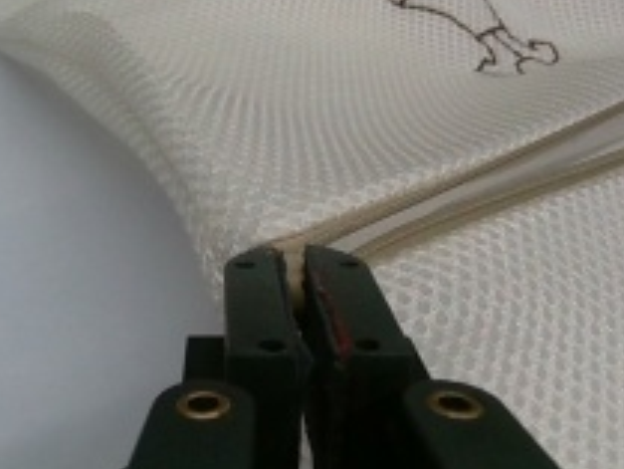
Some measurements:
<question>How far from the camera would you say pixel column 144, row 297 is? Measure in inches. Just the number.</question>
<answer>8.2</answer>
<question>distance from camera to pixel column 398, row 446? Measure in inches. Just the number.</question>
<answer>2.9</answer>
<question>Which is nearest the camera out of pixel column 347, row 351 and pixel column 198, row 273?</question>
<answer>pixel column 347, row 351</answer>
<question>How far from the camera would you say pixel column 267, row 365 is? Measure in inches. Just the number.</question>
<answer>3.1</answer>
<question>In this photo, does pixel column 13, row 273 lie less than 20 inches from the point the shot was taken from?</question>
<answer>Yes.</answer>
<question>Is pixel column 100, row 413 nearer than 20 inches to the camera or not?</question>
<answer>Yes.</answer>
